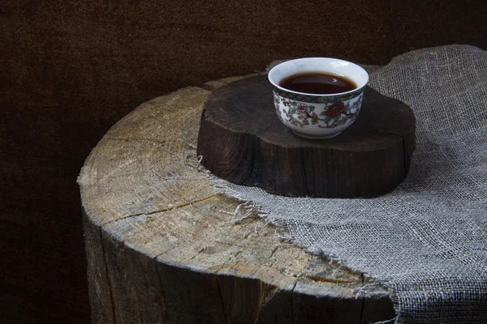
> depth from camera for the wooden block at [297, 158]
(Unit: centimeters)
approximately 74 cm
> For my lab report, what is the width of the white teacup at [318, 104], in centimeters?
approximately 7 cm
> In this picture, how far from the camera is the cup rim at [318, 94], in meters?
approximately 0.73 m
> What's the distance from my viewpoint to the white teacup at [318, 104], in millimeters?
approximately 726 mm
